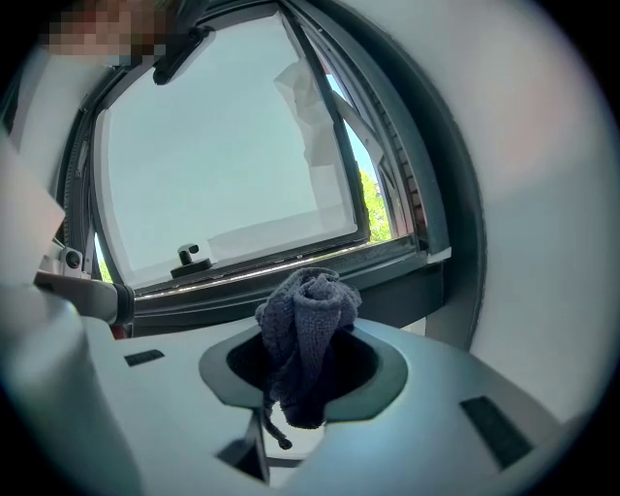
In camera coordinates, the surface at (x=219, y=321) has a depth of 0.127 metres.
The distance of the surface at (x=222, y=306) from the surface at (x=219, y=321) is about 0.018 metres.
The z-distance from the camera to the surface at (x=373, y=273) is 0.124 metres.
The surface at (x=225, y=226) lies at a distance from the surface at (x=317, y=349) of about 0.316 metres.
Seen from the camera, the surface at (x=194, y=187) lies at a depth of 0.275 metres.
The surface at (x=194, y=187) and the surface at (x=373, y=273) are 0.389 metres apart.
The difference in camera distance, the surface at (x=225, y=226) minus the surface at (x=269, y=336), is 0.228 metres.
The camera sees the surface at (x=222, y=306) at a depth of 0.127 metres.
